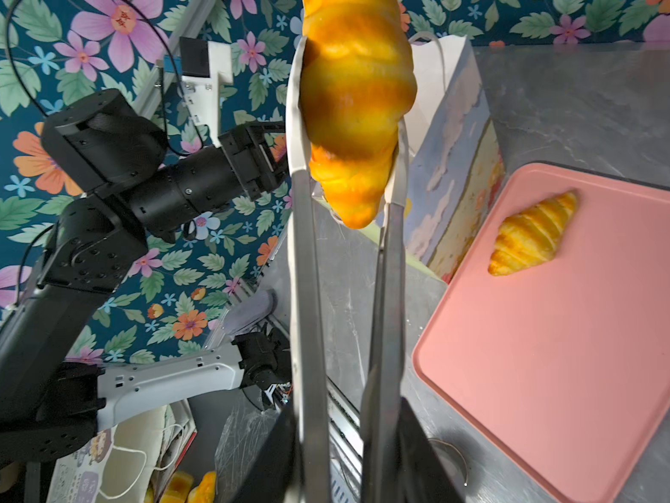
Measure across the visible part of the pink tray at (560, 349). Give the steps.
Real size: about 38.2 cm
Edge pixels: (499, 447), (651, 188)
Size in pixels = sqrt((651 - 499)^2 + (447 - 188)^2) = 300 px
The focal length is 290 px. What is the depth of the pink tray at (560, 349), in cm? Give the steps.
Depth = focal length * real size / size in pixels = 290 * 38.2 / 300 = 36.9 cm
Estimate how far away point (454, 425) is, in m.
0.431
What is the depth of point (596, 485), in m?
0.331
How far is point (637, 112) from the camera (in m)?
0.422
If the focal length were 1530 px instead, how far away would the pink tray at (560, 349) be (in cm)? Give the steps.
Depth = focal length * real size / size in pixels = 1530 * 38.2 / 300 = 194.8 cm
